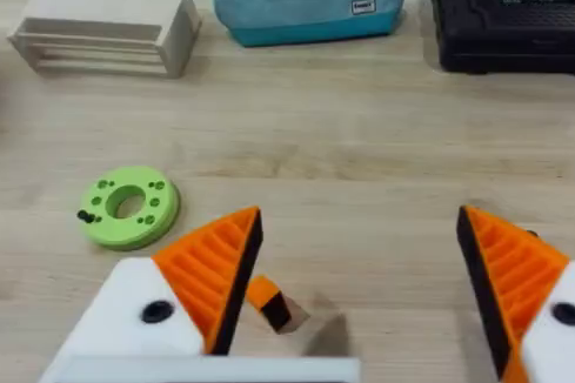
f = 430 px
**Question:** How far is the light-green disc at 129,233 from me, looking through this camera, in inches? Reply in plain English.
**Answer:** The light-green disc at 129,233 appears at a camera distance of 16.0 inches.

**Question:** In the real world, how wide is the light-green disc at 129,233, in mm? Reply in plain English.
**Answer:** The span of the light-green disc at 129,233 from edge to edge is 91 millimetres.

